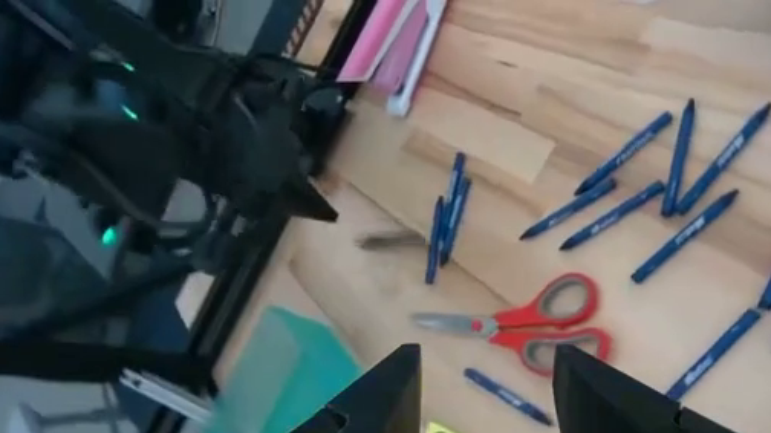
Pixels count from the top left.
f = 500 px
1. Which way do you tap the blue crayon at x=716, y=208, right or left in this view, to open the gap between it and the red scissors?
right
2. Working rightmost-first in the camera view, which should be grasped before the other, the red scissors or the blue crayon?
the blue crayon
3. Using screen coordinates where y increases downward, is the dy needed to move a cursor from the red scissors to the blue crayon positive or negative?
negative
